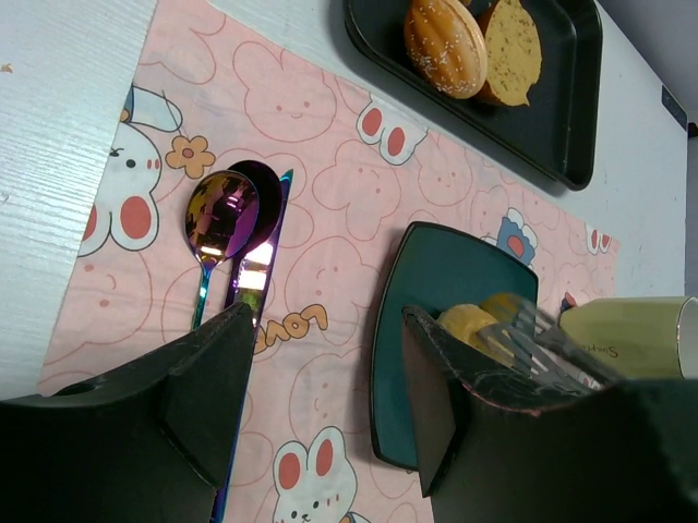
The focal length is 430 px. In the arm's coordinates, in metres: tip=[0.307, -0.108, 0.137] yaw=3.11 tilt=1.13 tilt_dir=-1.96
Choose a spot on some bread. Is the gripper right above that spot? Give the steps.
Bread: at (444, 40)
Going straight down, the gripper lands at: (207, 315)
Gap right in the picture ~ 0.144 m
Gap up in the picture ~ 0.200 m
Picture right, in the arm's axes = (cos(yaw), sin(yaw)) = (cos(3.11), sin(3.11)) = (-1.000, 0.032)
Picture up, in the arm's axes = (-sin(yaw), cos(yaw)) = (-0.032, -1.000)
Move = gap right * picture right + gap up * picture up = 0.144 * (-1.000, 0.032) + 0.200 * (-0.032, -1.000) = (-0.150, -0.195) m
New position = tip + move = (0.307, -0.108) + (-0.150, -0.195) = (0.157, -0.303) m
Length of the move = sqrt((-0.150)**2 + (-0.195)**2) = 0.246 m
Lined up (within 0.02 m)? 0.246 >= 0.02, so no
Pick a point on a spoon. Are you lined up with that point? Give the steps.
Spoon: at (224, 202)
Going straight down, the gripper lands at: (207, 315)
Gap right in the picture ~ -0.004 m
Gap up in the picture ~ 0.060 m
Picture right, in the arm's axes = (cos(yaw), sin(yaw)) = (cos(3.11), sin(3.11)) = (-1.000, 0.032)
Picture up, in the arm's axes = (-sin(yaw), cos(yaw)) = (-0.032, -1.000)
Move = gap right * picture right + gap up * picture up = -0.004 * (-1.000, 0.032) + 0.060 * (-0.032, -1.000) = (0.002, -0.060) m
New position = tip + move = (0.307, -0.108) + (0.002, -0.060) = (0.309, -0.168) m
Length of the move = sqrt(0.002**2 + (-0.060)**2) = 0.060 m
Lined up (within 0.02 m)? 0.060 >= 0.02, so no
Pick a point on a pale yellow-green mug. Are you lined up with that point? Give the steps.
Pale yellow-green mug: at (644, 337)
Going straight down, the gripper lands at: (207, 315)
Gap right in the picture ~ 0.357 m
Gap up in the picture ~ -0.016 m
Picture right, in the arm's axes = (cos(yaw), sin(yaw)) = (cos(3.11), sin(3.11)) = (-1.000, 0.032)
Picture up, in the arm's axes = (-sin(yaw), cos(yaw)) = (-0.032, -1.000)
Move = gap right * picture right + gap up * picture up = 0.357 * (-1.000, 0.032) + (-0.016) * (-0.032, -1.000) = (-0.356, 0.027) m
New position = tip + move = (0.307, -0.108) + (-0.356, 0.027) = (-0.049, -0.081) m
Length of the move = sqrt((-0.356)**2 + 0.027**2) = 0.357 m
Lined up (within 0.02 m)? 0.357 >= 0.02, so no
